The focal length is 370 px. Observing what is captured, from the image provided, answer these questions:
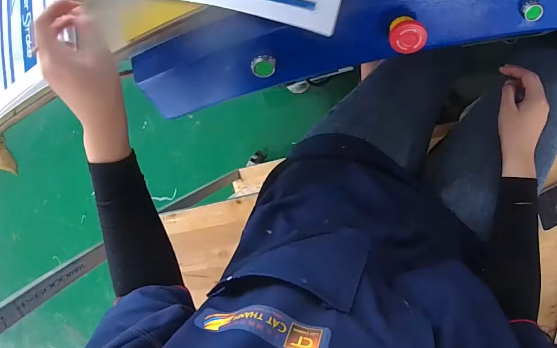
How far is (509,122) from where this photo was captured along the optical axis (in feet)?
1.28

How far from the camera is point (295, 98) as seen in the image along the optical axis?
1.35 metres

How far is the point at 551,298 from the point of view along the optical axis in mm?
559

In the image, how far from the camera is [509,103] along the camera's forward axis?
0.39 m

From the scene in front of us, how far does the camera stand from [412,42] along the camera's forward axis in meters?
0.34

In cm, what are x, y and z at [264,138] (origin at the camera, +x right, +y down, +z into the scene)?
(-5.2, -13.2, 139.1)

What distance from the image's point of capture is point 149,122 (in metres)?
1.49

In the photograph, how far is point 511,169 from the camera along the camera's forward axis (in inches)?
15.78

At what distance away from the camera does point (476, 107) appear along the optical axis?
50.3 centimetres

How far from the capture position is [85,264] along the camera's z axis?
0.54 metres

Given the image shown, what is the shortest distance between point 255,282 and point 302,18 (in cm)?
23.5

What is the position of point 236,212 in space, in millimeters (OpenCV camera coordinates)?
(-77, 70, 669)

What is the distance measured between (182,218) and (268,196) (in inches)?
11.19

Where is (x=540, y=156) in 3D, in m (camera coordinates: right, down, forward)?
(0.355, -0.027, 0.411)
